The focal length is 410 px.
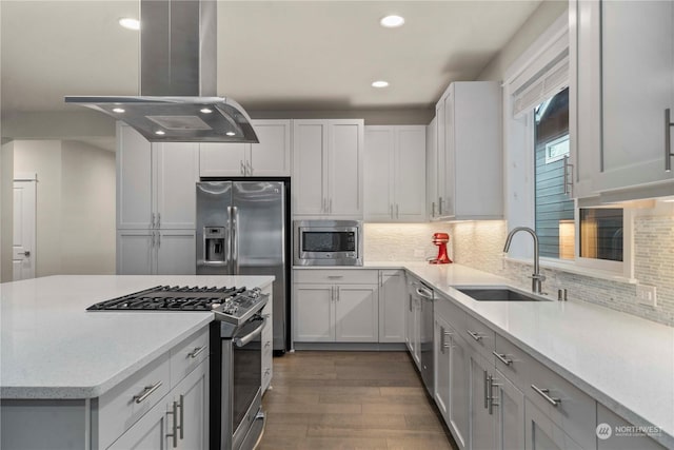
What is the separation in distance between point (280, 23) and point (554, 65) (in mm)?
1798

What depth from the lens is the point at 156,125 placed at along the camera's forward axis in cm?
227

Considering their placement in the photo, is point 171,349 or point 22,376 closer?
point 22,376

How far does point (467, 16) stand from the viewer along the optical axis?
275 centimetres

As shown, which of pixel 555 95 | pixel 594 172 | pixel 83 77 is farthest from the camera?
pixel 83 77

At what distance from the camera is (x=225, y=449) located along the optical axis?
1.81 meters

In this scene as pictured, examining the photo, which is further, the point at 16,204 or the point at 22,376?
the point at 16,204

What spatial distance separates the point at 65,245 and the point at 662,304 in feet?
23.8

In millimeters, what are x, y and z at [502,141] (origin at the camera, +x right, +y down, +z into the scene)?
(1288, -646, 3203)

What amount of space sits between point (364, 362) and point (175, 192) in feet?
8.70

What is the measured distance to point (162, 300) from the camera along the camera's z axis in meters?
1.99

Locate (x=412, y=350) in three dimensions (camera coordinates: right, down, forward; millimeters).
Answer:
(711, 1183, 3895)

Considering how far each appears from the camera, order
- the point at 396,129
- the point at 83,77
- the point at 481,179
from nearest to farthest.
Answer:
the point at 481,179
the point at 83,77
the point at 396,129

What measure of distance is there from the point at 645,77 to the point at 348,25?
2.13m

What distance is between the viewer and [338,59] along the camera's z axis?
3.46 metres

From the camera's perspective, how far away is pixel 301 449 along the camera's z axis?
2426mm

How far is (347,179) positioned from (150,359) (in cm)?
343

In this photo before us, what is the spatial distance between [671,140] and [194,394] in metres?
1.79

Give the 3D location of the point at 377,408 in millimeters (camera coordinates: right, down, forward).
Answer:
(291, 1315, 2959)

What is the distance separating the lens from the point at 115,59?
3469 mm

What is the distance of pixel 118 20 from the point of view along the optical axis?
9.24 ft

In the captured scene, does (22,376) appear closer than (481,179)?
Yes

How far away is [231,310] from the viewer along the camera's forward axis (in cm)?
187
